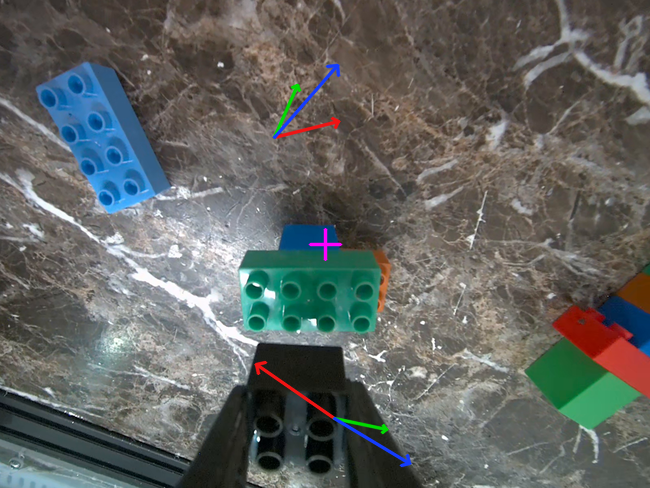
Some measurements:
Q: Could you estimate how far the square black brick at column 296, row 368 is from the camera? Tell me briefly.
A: Roughly 9.0 centimetres.
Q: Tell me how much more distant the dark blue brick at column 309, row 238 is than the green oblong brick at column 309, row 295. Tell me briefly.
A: 3.2 centimetres more distance.
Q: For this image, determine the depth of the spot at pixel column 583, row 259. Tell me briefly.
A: I'd estimate 19.5 centimetres.
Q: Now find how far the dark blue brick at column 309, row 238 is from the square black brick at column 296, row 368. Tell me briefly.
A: About 7.7 centimetres apart.
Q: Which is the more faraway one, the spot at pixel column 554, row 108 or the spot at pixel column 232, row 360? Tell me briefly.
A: I'd go with the spot at pixel column 232, row 360.
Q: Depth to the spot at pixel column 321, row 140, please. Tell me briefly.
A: The depth is 15.7 centimetres.
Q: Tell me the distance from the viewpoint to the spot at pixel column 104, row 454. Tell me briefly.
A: Estimated at 24.1 centimetres.
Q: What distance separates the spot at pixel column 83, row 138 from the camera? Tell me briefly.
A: Depth: 12.8 centimetres.
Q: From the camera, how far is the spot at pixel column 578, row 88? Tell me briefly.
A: It's about 15.7 centimetres away.
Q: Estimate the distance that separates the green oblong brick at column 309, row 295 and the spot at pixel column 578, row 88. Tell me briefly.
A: Somewhere around 17.4 centimetres.
